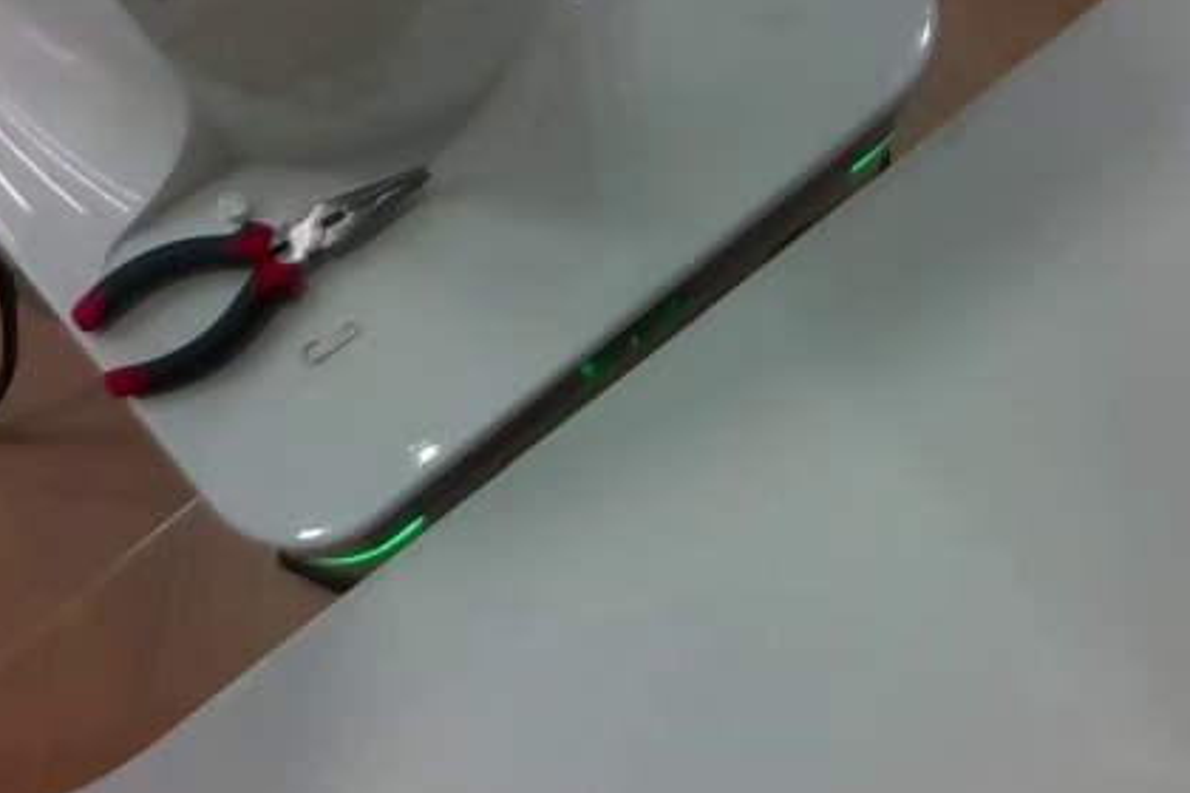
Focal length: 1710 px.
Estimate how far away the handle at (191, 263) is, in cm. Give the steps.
True size: about 9.0 cm
Edges: (73, 312), (272, 230)
Apparent size = sqrt((272 - 73)^2 + (312 - 230)^2) = 215 px
Depth = focal length * true size / apparent size = 1710 * 9.0 / 215 = 71.6 cm
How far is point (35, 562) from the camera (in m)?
1.00
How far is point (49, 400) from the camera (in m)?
1.01
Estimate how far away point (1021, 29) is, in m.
1.05
